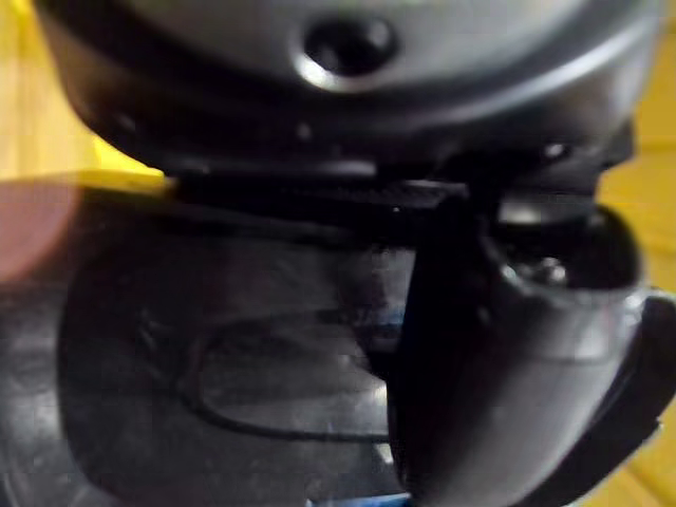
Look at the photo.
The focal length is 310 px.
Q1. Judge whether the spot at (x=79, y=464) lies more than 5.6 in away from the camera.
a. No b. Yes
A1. a

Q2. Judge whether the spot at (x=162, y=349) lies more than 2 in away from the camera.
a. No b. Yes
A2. b

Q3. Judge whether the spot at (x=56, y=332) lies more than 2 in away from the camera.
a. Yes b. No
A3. a

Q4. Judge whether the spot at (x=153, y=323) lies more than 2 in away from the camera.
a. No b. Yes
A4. b

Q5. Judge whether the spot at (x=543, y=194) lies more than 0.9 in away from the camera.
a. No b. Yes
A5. b

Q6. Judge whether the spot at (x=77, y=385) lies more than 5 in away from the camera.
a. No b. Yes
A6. a

